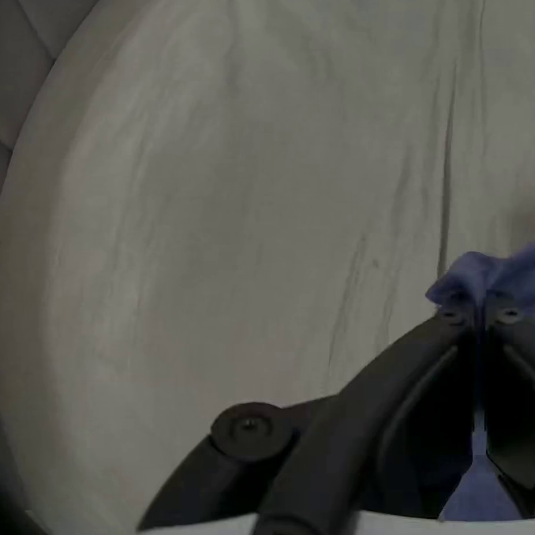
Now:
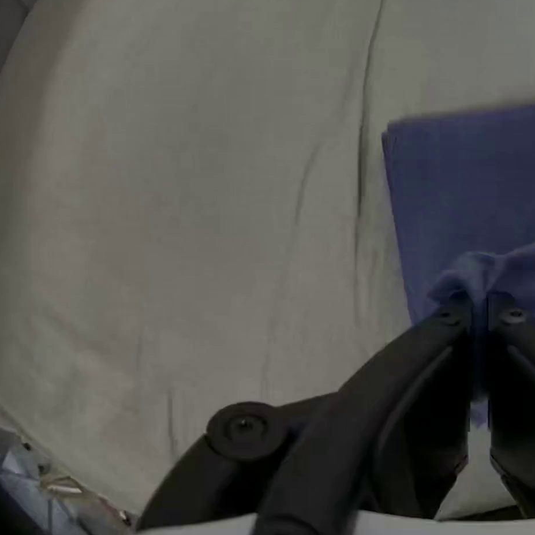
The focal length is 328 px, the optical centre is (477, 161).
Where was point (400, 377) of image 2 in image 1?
on the gripper
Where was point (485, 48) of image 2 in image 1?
out of view
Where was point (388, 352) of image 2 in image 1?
on the gripper
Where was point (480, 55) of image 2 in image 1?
out of view
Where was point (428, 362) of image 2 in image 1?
on the gripper
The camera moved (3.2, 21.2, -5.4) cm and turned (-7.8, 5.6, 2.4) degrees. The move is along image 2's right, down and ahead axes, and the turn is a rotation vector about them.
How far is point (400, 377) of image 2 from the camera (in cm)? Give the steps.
Match in image 1: it moves with the camera, so can't triangulate
Depth by eye ~ 6.2 cm
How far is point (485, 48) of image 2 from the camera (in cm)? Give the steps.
Match in image 1: out of view, so can't triangulate
Depth by eye ~ 21.8 cm
